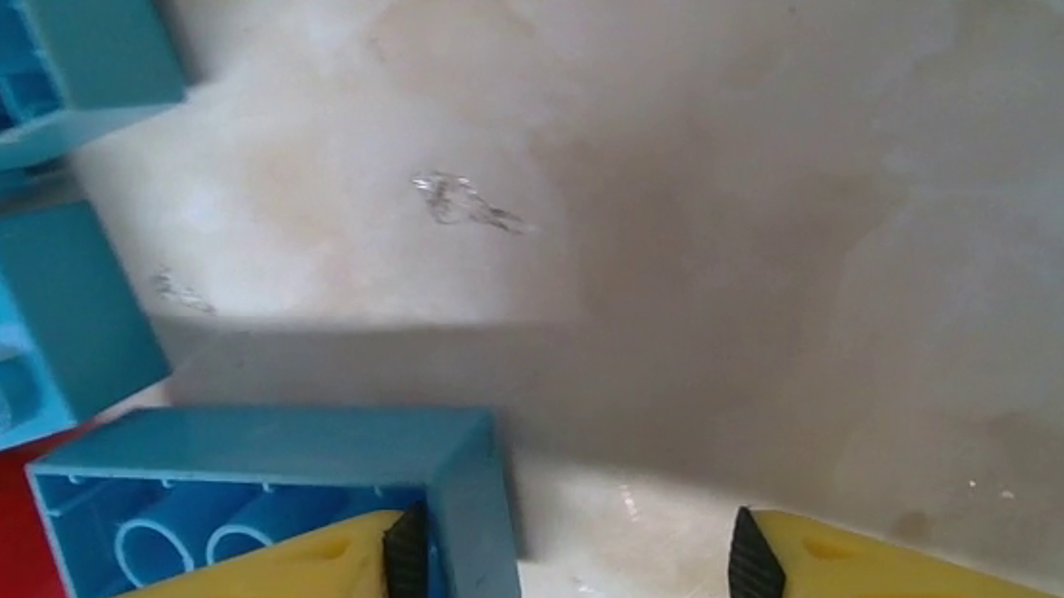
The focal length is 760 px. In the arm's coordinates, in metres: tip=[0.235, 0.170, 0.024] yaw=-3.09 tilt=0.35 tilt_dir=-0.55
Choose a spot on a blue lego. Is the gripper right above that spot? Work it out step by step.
Blue lego: at (56, 332)
Spot straight below the gripper: (610, 480)
Error right in the picture ≈ -0.079 m
Error up in the picture ≈ 0.020 m
Picture right, in the arm's axes = (cos(yaw), sin(yaw)) = (cos(-3.09), sin(-3.09)) = (-0.999, -0.052)
Picture up, in the arm's axes = (-sin(yaw), cos(yaw)) = (0.052, -0.999)
Move = error right × picture right + error up × picture up = -0.079 × (-0.999, -0.052) + 0.020 × (0.052, -0.999) = (0.080, -0.016) m
Target = tip + move = (0.235, 0.170) + (0.080, -0.016) = (0.315, 0.154) m
Distance to move = √(0.080² + (-0.016)²) = 0.082 m
Lined up (within 0.02 m)? 0.082 ≥ 0.02, so no
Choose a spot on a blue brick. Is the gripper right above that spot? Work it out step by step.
Blue brick: at (68, 58)
Spot straight below the gripper: (610, 480)
Error right in the picture ≈ -0.062 m
Error up in the picture ≈ 0.058 m
Picture right, in the arm's axes = (cos(yaw), sin(yaw)) = (cos(-3.09), sin(-3.09)) = (-0.999, -0.052)
Picture up, in the arm's axes = (-sin(yaw), cos(yaw)) = (0.052, -0.999)
Move = error right × picture right + error up × picture up = -0.062 × (-0.999, -0.052) + 0.058 × (0.052, -0.999) = (0.065, -0.055) m
Target = tip + move = (0.235, 0.170) + (0.065, -0.055) = (0.300, 0.115) m
Distance to move = √(0.065² + (-0.055)²) = 0.085 m
Lined up (within 0.02 m)? 0.085 ≥ 0.02, so no
